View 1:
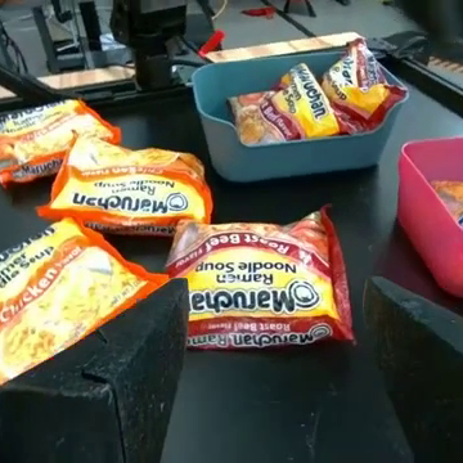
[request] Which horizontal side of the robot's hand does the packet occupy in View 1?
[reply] left
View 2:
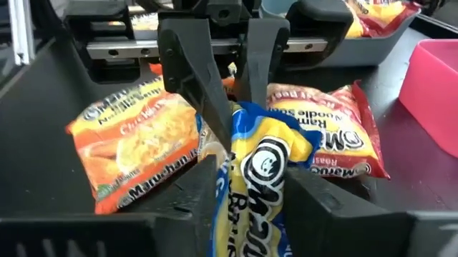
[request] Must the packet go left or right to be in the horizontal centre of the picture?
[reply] left
